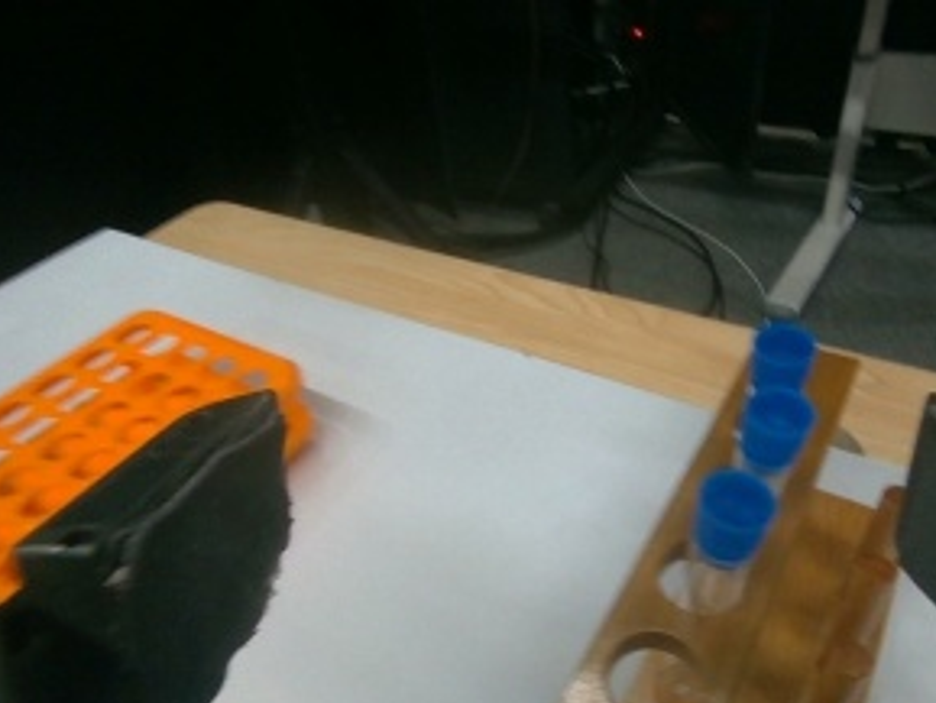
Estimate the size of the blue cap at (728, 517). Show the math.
True size: about 2.0 cm
Endpoints: (709, 557), (751, 473)
Size in pixels = sqrt((751 - 709)^2 + (557 - 473)^2) = 94 px
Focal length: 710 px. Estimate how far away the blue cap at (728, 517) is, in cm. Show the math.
Distance from the camera = focal length * true size / size in pixels = 710 * 2.0 / 94 = 15.1 cm
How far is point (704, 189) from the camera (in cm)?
185.6
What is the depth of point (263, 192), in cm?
155.7
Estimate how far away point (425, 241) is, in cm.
158.1
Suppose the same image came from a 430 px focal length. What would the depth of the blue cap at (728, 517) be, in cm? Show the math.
Distance from the camera = focal length * true size / size in pixels = 430 * 2.0 / 94 = 9.1 cm
